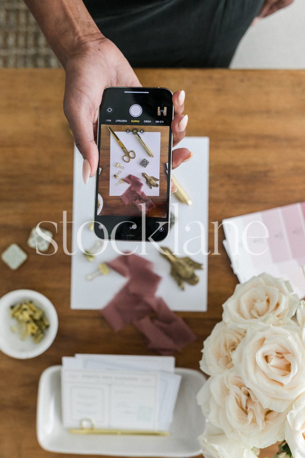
how far is it the gold pen @ 118,432 to the printed form card @ 110,399
Answer:
roughly 43 mm
In this picture, how far from the camera is the gold pen @ 118,432?
Answer:
roughly 750 mm
Camera-wise, the spot at 242,297 or the mauve ribbon @ 145,307, which is closer?
Answer:
the spot at 242,297
How far do you reckon the smartphone @ 133,163 is from the mauve ribbon @ 145,307?
Answer:
roughly 203 mm
Which is more close to camera, the printed form card @ 110,399 or the spot at 221,348?
Answer:
the spot at 221,348
Report the depth value at the smartphone @ 133,163.
Answer:
roughly 659 mm
